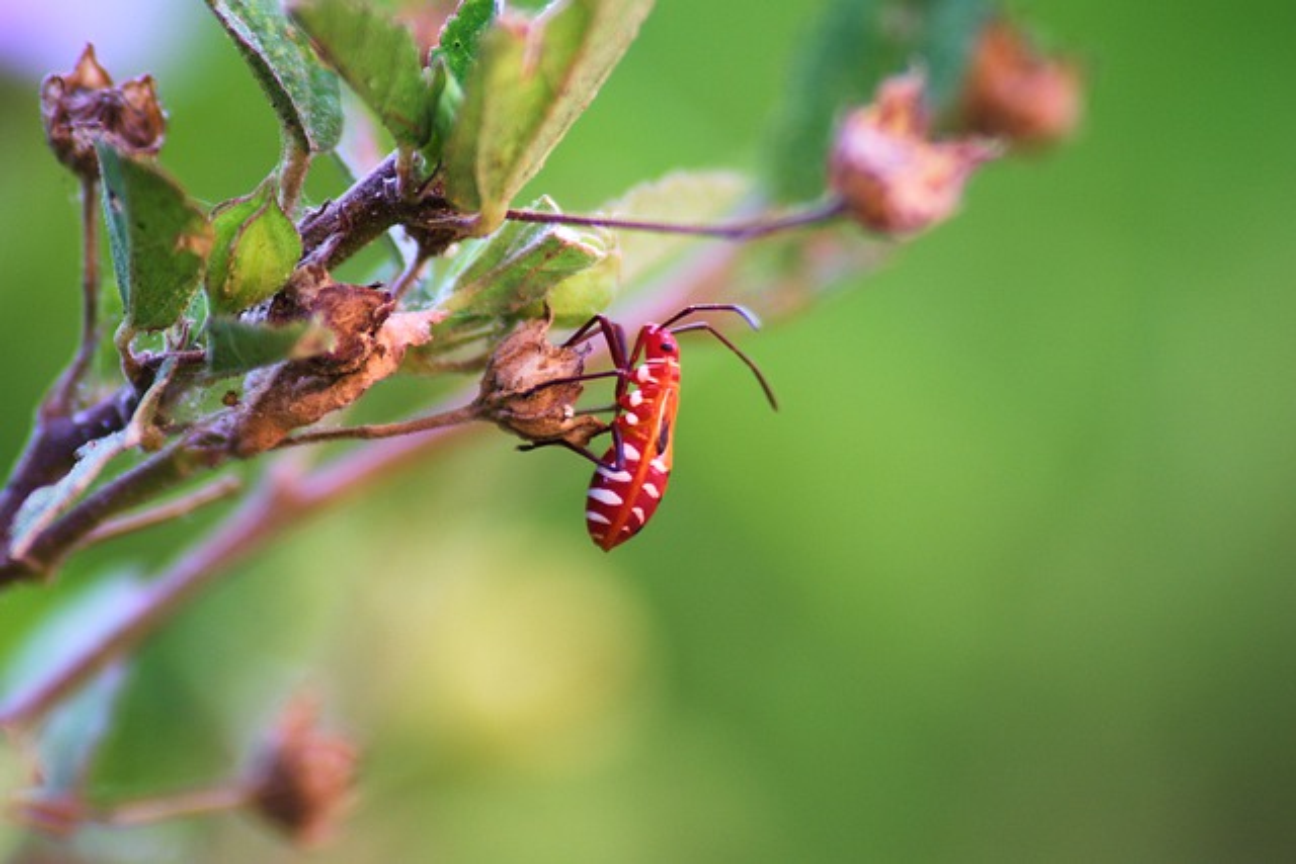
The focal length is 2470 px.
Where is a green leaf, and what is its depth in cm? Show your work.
Position in the image: (521, 280)
Endpoints: (420, 304), (614, 245)
Apparent size = √((614 - 420)² + (304 - 245)²) = 203 px
Actual size ≈ 1.0 cm
Distance = focal length · actual size / apparent size = 2470 · 1.0 / 203 = 12.2 cm
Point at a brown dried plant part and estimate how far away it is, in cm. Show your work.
Position in the image: (329, 369)
Endpoints: (229, 446), (393, 304)
Apparent size = √((393 - 229)² + (446 - 304)²) = 217 px
Actual size ≈ 1.0 cm
Distance = focal length · actual size / apparent size = 2470 · 1.0 / 217 = 11.4 cm
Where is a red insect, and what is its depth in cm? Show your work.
Position in the image: (642, 419)
Endpoints: (602, 547), (683, 308)
Apparent size = √((683 - 602)² + (547 - 308)²) = 252 px
Actual size ≈ 1.4 cm
Distance = focal length · actual size / apparent size = 2470 · 1.4 / 252 = 13.7 cm
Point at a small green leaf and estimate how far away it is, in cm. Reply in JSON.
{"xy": [152, 239], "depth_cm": 11.6}
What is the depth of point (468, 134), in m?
0.116
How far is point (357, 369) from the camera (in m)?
0.118
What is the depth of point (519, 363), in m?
0.125
